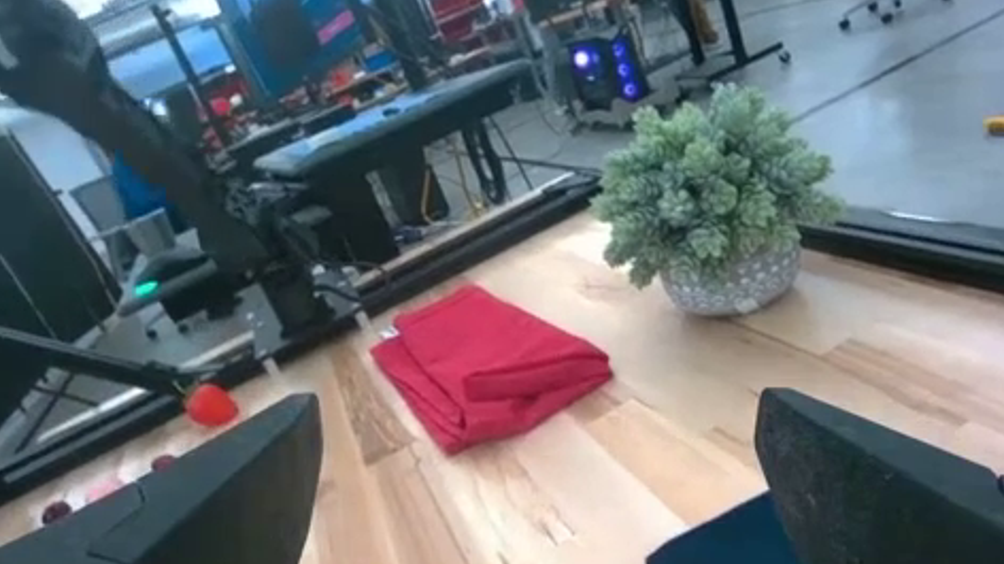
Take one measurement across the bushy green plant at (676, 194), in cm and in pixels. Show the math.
True span ≈ 12.9 cm
Edge pixels: (603, 217), (813, 153)
Span in pixels = √((813 − 603)² + (217 − 153)²) = 220 px
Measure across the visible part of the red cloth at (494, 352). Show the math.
True span ≈ 12.3 cm
Edge pixels: (412, 406), (544, 321)
Span in pixels = √((544 − 412)² + (406 − 321)²) = 157 px
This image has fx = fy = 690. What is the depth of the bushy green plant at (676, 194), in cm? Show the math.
Distance = focal length × true span / span in pixels = 690 × 12.9 / 220 = 40.5 cm
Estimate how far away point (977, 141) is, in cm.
245.1
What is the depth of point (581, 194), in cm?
82.7
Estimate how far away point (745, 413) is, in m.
0.38
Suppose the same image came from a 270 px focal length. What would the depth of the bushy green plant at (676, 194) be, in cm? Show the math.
Distance = focal length × true span / span in pixels = 270 × 12.9 / 220 = 15.8 cm
